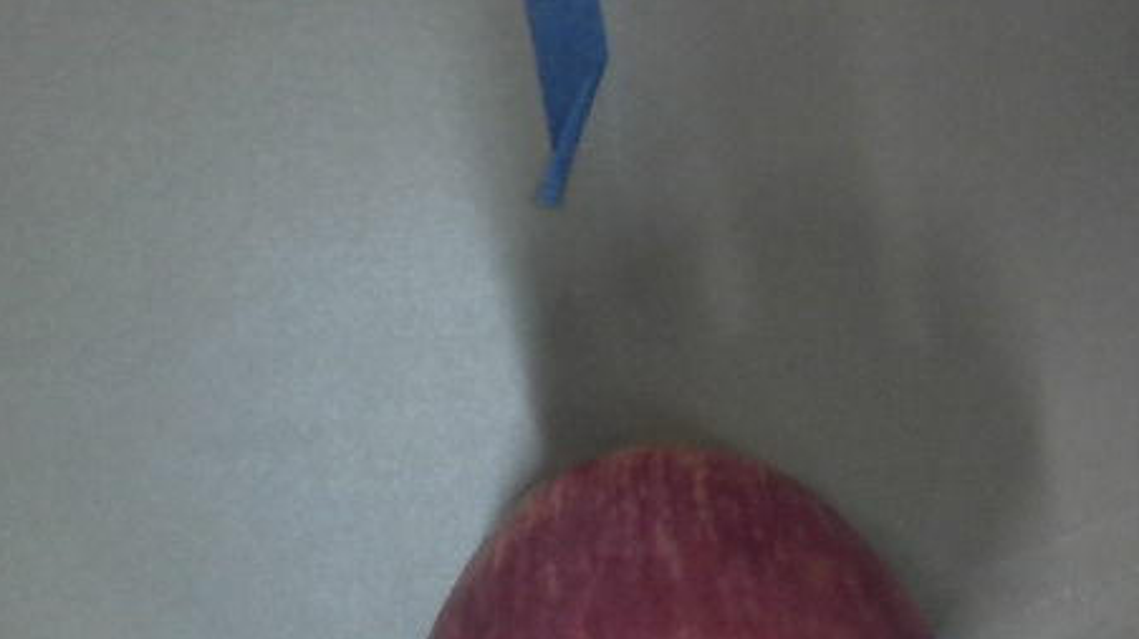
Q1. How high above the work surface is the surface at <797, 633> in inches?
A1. 1.8

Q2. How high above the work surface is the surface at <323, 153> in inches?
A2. 0.0

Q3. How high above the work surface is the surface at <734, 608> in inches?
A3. 1.8

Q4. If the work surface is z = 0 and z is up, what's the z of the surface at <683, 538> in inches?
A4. 1.4

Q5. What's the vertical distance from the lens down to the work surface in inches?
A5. 6.3

